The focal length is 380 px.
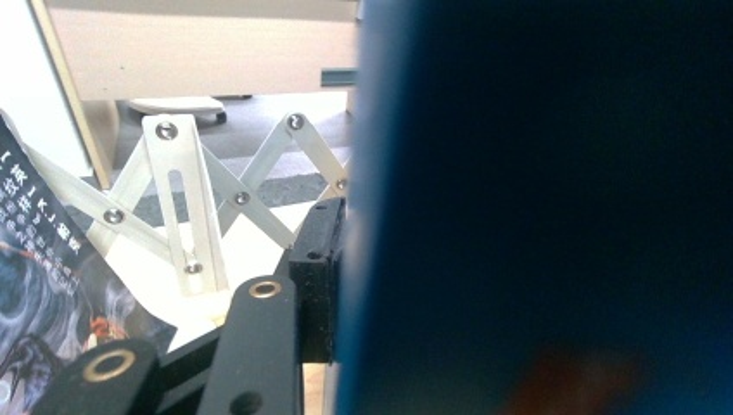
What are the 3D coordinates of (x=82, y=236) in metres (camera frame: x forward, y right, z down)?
(0.193, -0.148, 0.015)

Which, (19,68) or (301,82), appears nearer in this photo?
(19,68)

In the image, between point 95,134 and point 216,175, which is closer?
point 216,175

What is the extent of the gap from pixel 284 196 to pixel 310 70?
482 mm

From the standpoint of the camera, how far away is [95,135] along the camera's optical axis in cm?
127.2

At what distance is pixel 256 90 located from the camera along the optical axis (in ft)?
4.471

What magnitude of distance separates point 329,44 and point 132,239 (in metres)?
1.297

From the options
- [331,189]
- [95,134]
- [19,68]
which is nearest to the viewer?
[331,189]

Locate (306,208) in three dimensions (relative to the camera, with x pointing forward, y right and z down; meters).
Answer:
(0.386, -0.062, 0.001)

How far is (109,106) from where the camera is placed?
156.8 centimetres

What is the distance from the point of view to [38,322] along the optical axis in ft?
0.492

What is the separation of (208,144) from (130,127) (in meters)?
0.369

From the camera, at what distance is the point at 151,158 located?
0.196 metres

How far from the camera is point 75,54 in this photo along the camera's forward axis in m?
1.081

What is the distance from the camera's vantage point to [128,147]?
1558 millimetres

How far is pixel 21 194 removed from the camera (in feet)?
0.516

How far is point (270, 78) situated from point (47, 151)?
2.465 feet
